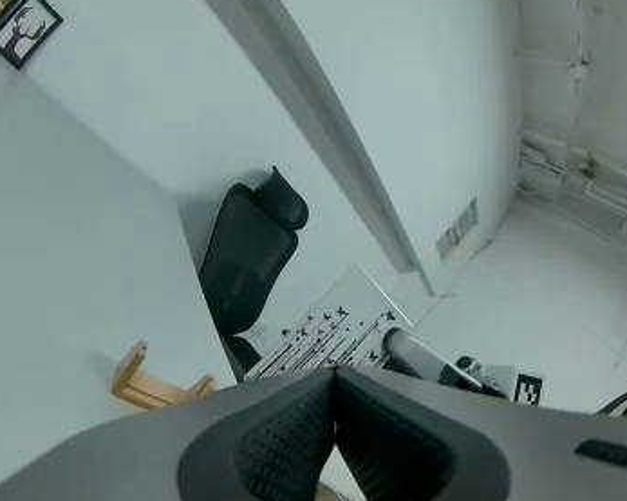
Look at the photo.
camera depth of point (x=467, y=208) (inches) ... 76.4
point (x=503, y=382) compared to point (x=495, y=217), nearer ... point (x=503, y=382)
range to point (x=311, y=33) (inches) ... 29.7
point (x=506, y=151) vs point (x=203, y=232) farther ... point (x=506, y=151)
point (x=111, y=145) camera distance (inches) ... 29.9
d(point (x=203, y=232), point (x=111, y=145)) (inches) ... 19.0
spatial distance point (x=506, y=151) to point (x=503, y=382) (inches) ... 93.9
